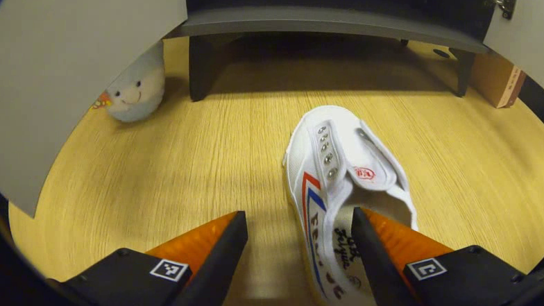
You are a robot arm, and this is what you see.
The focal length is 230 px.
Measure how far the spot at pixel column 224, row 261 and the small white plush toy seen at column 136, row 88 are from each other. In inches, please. 9.9 inches
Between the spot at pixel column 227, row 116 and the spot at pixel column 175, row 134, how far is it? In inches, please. 2.9 inches
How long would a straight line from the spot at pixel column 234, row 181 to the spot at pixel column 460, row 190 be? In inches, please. 10.3 inches
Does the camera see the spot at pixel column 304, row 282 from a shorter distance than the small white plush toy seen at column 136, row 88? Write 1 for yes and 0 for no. 1
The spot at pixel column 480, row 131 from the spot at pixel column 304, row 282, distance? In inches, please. 13.9 inches
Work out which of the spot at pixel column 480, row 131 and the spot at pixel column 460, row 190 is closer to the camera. the spot at pixel column 460, row 190
